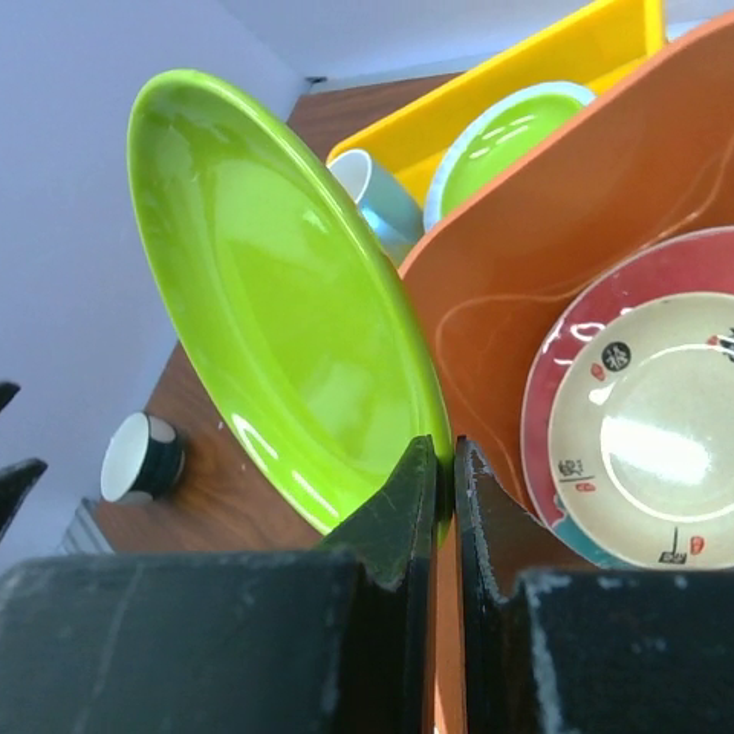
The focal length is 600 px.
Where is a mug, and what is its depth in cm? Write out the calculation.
Pixel: (144, 454)
Opposite edges: (130, 503), (158, 417)
Size in pixels = sqrt((158 - 130)^2 + (503 - 417)^2) = 90 px
Real size: about 10.4 cm
Distance = focal length * real size / size in pixels = 600 * 10.4 / 90 = 69.3 cm
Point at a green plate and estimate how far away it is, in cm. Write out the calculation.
Pixel: (535, 110)
Opposite edges: (426, 194), (568, 82)
Size in pixels = sqrt((568 - 426)^2 + (194 - 82)^2) = 181 px
Real size: about 15.5 cm
Distance = focal length * real size / size in pixels = 600 * 15.5 / 181 = 51.4 cm
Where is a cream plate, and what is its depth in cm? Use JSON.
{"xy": [695, 435], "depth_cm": 31.9}
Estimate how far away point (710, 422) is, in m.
0.317
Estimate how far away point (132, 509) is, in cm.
79.4
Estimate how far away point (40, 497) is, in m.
0.844
